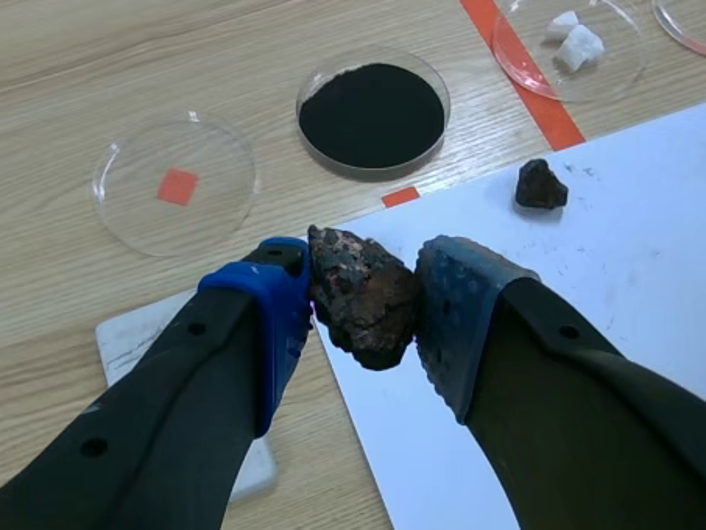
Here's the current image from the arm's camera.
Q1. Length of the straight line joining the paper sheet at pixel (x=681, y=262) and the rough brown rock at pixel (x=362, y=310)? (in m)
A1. ~0.248 m

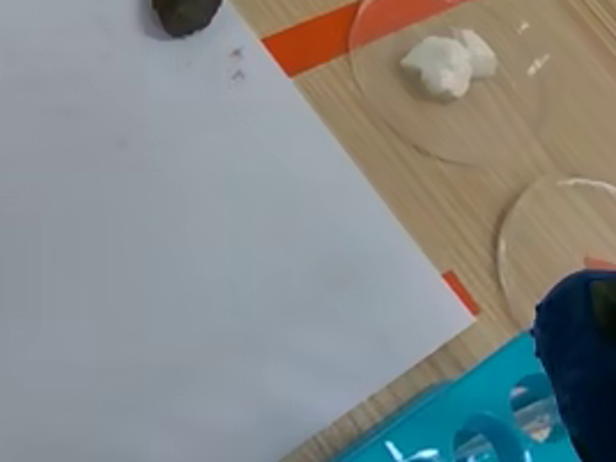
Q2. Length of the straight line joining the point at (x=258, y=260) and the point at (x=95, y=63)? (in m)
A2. ~0.094 m

